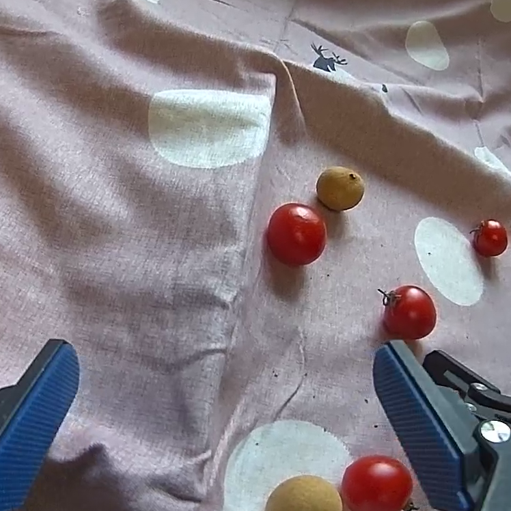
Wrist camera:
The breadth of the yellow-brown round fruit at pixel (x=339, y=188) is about 27 mm.
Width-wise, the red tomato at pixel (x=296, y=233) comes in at 29 mm.
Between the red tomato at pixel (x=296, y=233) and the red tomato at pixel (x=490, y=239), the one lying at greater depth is the red tomato at pixel (x=490, y=239).
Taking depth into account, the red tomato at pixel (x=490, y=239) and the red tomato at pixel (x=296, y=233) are 175 mm apart.
